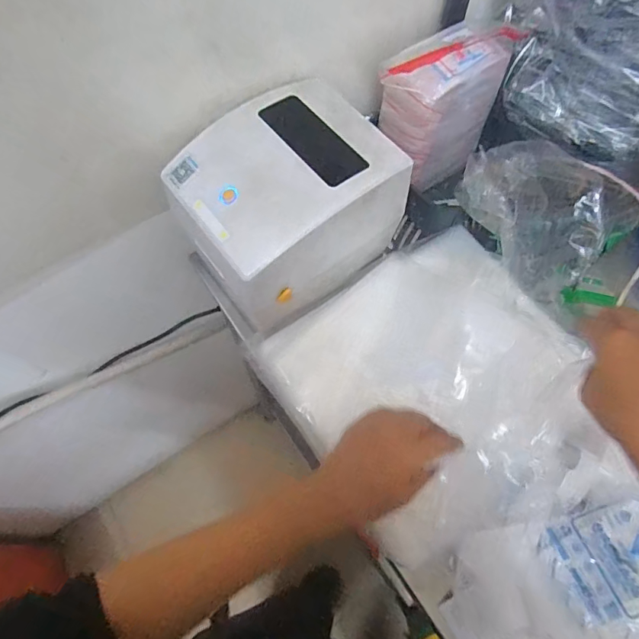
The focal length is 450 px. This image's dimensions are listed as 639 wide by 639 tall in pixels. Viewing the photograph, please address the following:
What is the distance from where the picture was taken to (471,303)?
0.477 m

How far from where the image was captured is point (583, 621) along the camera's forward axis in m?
0.372

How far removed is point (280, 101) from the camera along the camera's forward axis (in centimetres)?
46.6

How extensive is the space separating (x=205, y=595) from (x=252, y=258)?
27.5cm

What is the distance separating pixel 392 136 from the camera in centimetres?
55.9

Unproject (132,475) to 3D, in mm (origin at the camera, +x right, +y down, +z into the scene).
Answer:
(-504, 420, 1203)

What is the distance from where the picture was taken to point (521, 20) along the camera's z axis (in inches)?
21.35

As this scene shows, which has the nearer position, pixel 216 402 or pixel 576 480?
pixel 576 480

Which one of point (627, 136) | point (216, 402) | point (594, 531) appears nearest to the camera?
point (594, 531)

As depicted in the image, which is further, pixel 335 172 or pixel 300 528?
pixel 335 172

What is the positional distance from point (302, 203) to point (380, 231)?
0.396 feet

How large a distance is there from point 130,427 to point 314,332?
0.681 meters

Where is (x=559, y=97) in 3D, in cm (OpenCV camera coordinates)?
(28.6, -26.5, 53.3)

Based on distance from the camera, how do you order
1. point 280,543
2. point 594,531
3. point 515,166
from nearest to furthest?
point 280,543, point 594,531, point 515,166

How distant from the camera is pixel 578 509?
40.4 cm

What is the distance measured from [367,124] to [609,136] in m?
0.323

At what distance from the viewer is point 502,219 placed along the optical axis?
19.11 inches

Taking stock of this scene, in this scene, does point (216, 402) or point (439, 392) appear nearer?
point (439, 392)

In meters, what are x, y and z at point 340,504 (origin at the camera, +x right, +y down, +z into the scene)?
(0.017, 0.147, 0.356)

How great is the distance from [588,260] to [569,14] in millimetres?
280

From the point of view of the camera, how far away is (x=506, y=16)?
549mm

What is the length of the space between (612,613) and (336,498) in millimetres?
249

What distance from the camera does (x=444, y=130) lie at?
1.748ft
